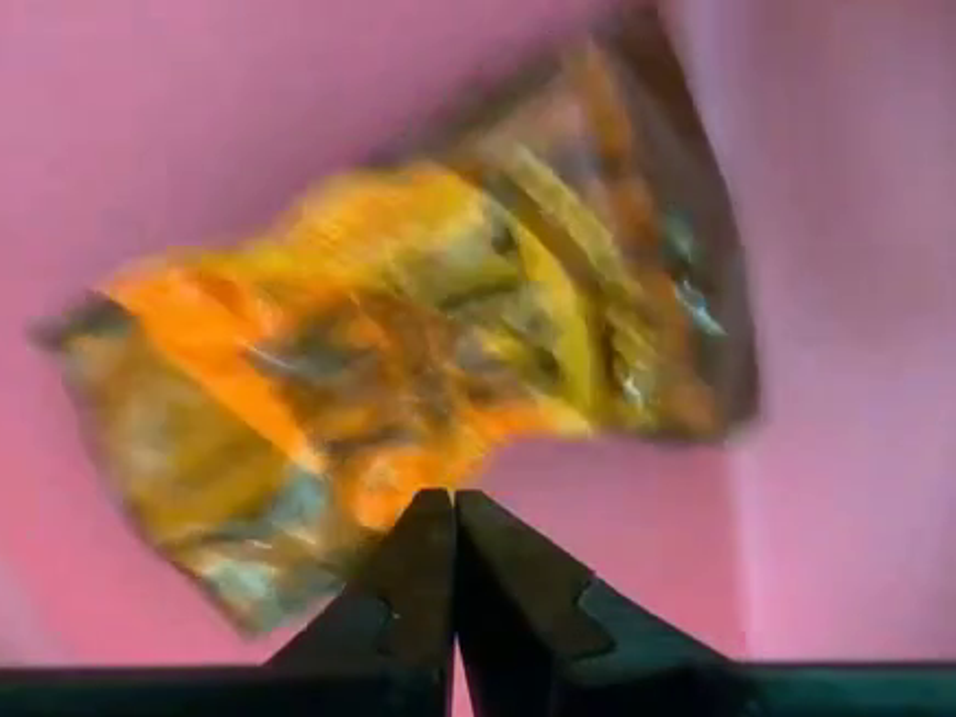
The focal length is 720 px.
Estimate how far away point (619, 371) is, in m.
0.137
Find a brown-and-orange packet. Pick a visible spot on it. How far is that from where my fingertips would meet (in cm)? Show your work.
Where the fingertips would meet: pixel (461, 518), depth ≈ 10.9 cm
Brown-and-orange packet: pixel (400, 373), depth ≈ 13.6 cm
Forward = object depth - fingertip depth = 13.6 - 10.9 = 2.7 cm
Right of the fingertips ≈ -0.9 cm
Down from the fingertips ≈ -2.3 cm
Straight-line distance = √(forward² + right² + down²) = √(2.7² + (-0.9)² + (-2.3)²) = 3.7 cm
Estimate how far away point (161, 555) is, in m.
0.173
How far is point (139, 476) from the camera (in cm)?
14.6
